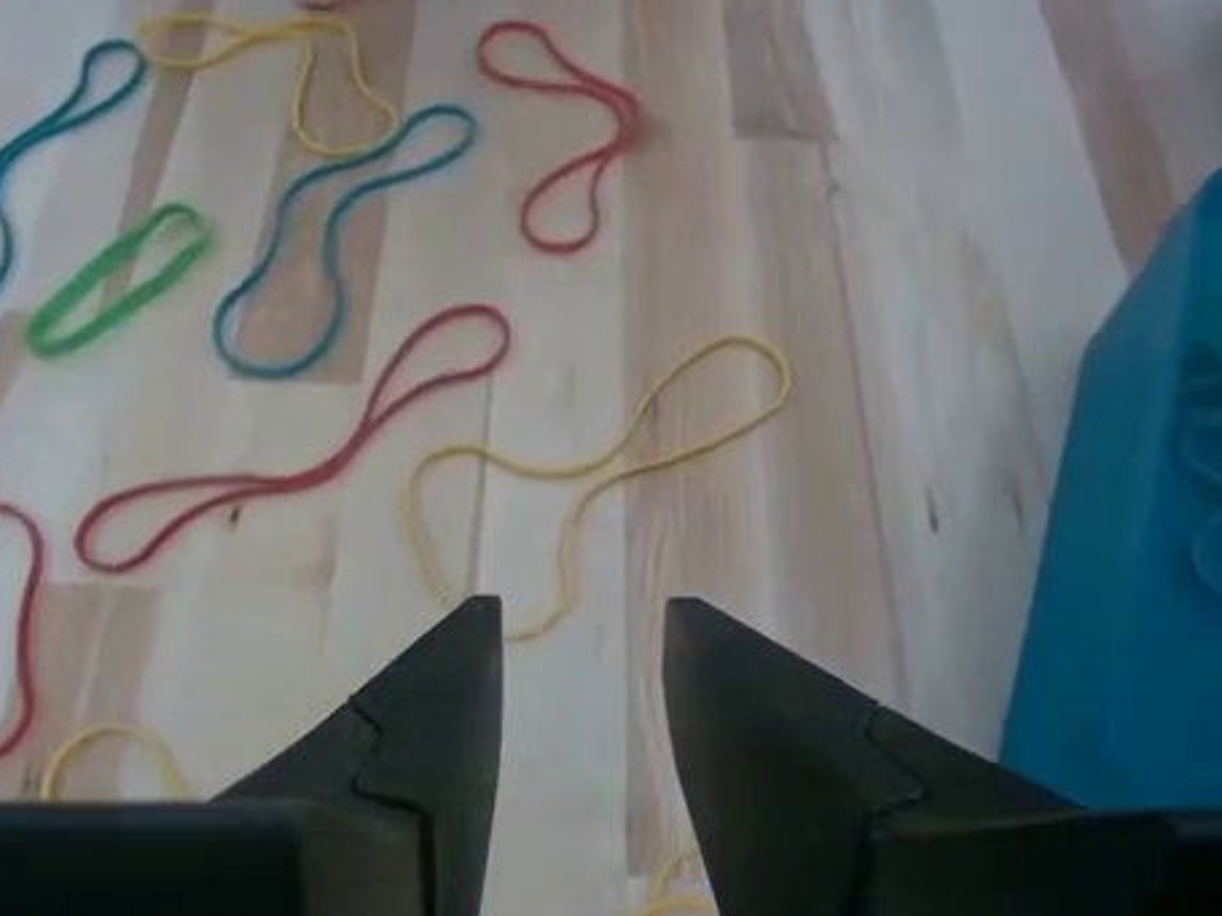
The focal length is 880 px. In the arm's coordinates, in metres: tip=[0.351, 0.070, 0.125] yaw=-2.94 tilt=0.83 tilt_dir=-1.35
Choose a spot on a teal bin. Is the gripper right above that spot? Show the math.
Teal bin: at (1188, 662)
Where the gripper would land: (552, 786)
Gap right in the picture ≈ 0.180 m
Gap up in the picture ≈ 0.032 m
Picture right, in the arm's axes = (cos(yaw), sin(yaw)) = (cos(-2.94), sin(-2.94)) = (-0.980, -0.200)
Picture up, in the arm's axes = (-sin(yaw), cos(yaw)) = (0.200, -0.980)
Move = gap right · picture right + gap up · picture up = 0.180 · (-0.980, -0.200) + 0.032 · (0.200, -0.980) = (-0.170, -0.067) m
New position = tip + move = (0.351, 0.070) + (-0.170, -0.067) = (0.181, 0.003) m
Length of the move = √((-0.170)² + (-0.067)²) = 0.183 m
Lined up (within 0.02 m)? 0.183 ≥ 0.02, so no
